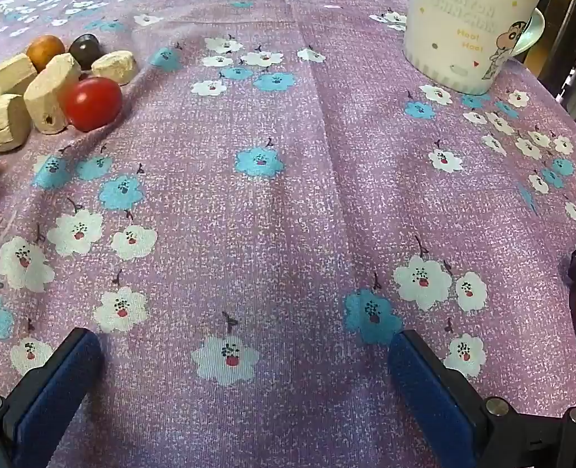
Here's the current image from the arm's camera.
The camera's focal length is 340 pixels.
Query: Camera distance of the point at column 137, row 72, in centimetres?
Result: Maybe 18.9 centimetres.
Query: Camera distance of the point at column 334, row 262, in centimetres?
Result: Maybe 13.1 centimetres.
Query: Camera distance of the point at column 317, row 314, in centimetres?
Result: Maybe 11.8 centimetres.
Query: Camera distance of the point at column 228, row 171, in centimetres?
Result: Maybe 15.2 centimetres.
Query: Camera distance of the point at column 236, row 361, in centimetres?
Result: Maybe 10.6 centimetres.
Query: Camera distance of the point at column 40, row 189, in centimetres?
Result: Maybe 12.2 centimetres.
